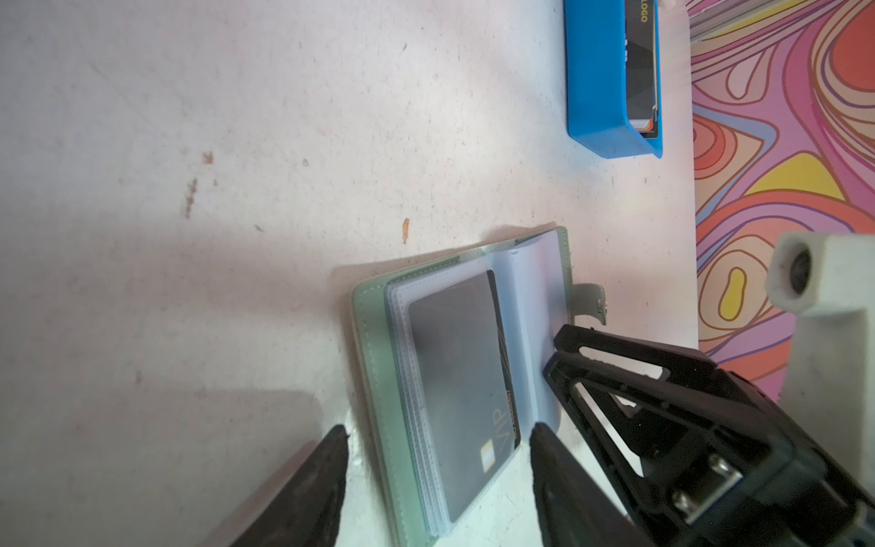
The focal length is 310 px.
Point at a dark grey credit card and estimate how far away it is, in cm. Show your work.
Location: (457, 329)
Edges: (449, 287), (486, 484)
Size in pixels = √((486 - 449)² + (484 - 287)²) = 200 px
Real size ≈ 8.6 cm
Depth = focal length × real size / size in pixels = 310 × 8.6 / 200 = 13.3 cm
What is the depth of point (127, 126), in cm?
7.2
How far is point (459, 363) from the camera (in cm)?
12.7
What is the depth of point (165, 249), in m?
0.076
